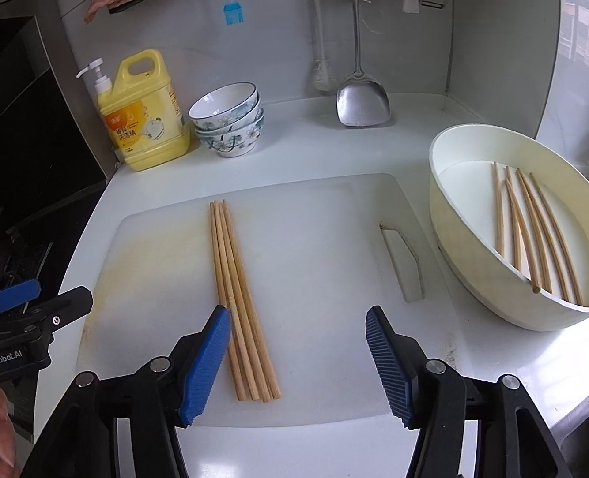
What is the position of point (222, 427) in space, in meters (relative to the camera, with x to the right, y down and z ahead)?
(-0.057, 0.146, 0.169)

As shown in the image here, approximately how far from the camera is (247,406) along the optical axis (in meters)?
0.178

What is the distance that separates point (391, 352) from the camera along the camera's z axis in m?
0.078

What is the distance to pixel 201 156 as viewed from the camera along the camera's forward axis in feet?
1.488

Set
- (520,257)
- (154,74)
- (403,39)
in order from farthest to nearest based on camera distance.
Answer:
(403,39)
(154,74)
(520,257)

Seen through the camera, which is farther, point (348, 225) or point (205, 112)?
point (205, 112)

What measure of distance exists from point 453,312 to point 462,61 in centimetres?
49.9

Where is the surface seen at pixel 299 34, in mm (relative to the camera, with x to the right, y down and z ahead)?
(7, -366, 383)

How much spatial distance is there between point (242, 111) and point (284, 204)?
164mm

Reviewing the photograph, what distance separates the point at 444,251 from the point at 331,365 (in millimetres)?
153

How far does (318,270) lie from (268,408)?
0.132 metres

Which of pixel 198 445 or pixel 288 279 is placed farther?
pixel 288 279

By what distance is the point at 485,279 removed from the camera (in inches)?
7.10

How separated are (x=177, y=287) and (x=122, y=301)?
0.076 metres

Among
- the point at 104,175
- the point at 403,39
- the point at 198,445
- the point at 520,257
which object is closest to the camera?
the point at 198,445

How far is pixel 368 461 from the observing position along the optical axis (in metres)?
0.141

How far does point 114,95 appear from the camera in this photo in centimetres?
33.6

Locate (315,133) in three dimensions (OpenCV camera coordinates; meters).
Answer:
(0.036, -0.185, 0.451)

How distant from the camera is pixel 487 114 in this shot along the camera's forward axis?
1.208ft

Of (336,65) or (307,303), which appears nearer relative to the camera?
(307,303)

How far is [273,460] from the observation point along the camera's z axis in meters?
0.149

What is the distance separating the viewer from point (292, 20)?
36.1cm

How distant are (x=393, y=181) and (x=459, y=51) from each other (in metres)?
0.373
